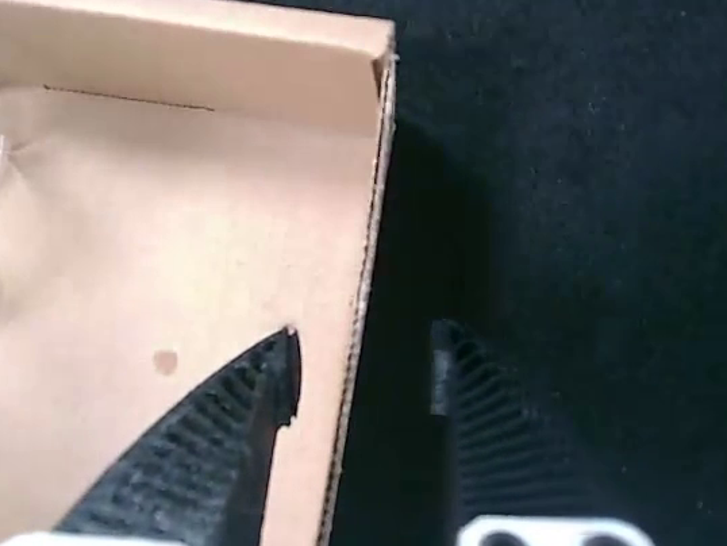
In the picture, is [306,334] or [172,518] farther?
[306,334]

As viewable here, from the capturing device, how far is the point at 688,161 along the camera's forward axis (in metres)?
0.161

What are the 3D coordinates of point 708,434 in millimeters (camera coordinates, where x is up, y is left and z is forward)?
(-42, -89, 157)

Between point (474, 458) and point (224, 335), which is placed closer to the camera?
point (474, 458)

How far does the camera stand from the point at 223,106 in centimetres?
16.9

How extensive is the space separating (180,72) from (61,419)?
9.9cm

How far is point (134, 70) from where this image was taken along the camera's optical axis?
158 mm

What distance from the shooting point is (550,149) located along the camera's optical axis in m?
0.164

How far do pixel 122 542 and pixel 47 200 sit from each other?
0.125 m

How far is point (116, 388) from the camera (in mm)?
168

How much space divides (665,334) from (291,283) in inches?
3.93

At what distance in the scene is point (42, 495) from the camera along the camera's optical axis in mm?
166

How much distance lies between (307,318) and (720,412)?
0.362ft

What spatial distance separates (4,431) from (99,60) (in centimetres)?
10.4

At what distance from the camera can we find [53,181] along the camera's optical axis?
0.174 metres

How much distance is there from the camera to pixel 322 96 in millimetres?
153

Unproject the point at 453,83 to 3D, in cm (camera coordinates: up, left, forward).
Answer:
(5.2, -2.5, 16.7)

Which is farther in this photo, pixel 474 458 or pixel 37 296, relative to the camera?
pixel 37 296

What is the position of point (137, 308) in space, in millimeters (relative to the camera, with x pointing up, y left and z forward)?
(-10, 63, 169)

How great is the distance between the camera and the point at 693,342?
0.159 meters

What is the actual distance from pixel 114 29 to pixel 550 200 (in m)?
0.115
